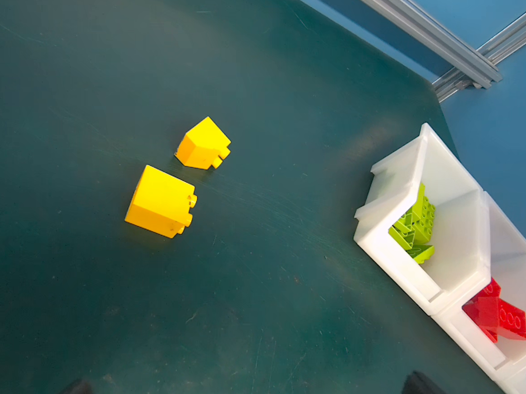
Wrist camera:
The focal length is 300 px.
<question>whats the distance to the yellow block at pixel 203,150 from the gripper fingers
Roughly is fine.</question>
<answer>About 8 inches</answer>
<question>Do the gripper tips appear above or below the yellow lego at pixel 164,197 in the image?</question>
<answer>Below</answer>
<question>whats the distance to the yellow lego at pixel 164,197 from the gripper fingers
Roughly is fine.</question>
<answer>About 6 inches</answer>
